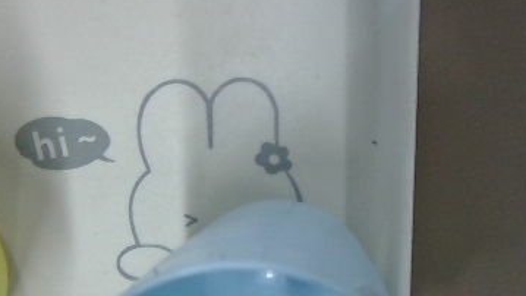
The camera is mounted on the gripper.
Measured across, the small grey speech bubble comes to 1.5 centimeters.
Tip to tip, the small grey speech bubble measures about 2.8 centimeters.
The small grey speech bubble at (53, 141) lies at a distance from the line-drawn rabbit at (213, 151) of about 4.8 centimeters.
